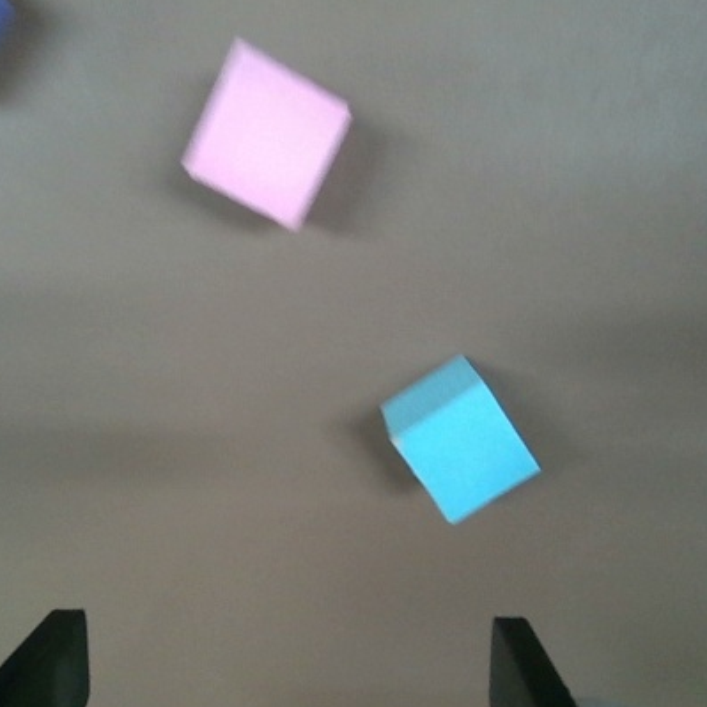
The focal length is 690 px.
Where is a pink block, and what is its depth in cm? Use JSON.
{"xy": [270, 130], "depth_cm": 32.3}
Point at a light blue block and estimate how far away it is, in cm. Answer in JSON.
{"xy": [452, 431], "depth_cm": 36.5}
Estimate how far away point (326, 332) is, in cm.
41.1
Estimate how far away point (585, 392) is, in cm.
42.2
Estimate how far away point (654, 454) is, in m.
0.43
